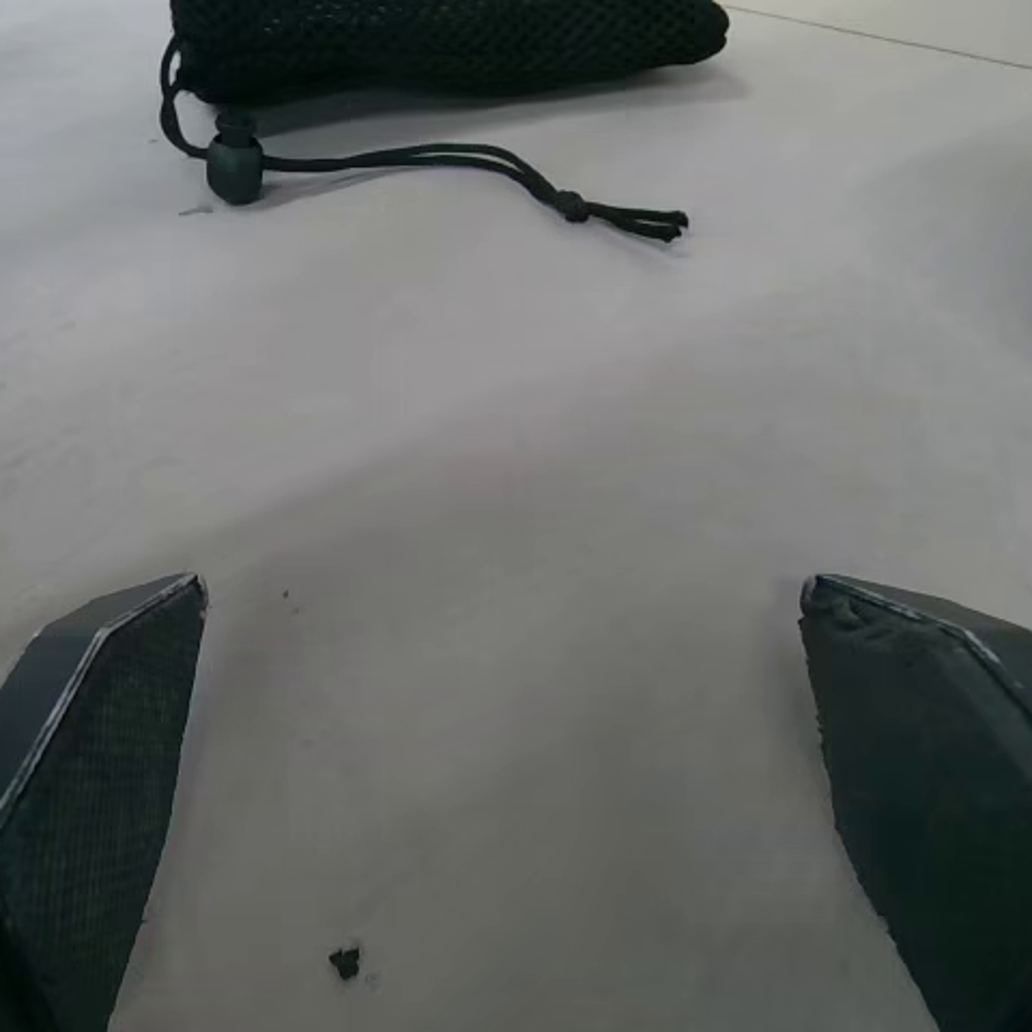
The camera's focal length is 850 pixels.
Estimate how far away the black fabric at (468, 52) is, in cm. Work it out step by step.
Physical span ≈ 14.7 cm
Endpoints: (181, 52), (717, 52)
Apparent span = 717 - 181 = 536 px
Depth = focal length · physical span / apparent span = 850 · 14.7 / 536 = 23.3 cm
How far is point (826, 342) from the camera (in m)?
0.148
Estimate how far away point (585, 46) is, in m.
0.228
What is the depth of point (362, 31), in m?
0.220
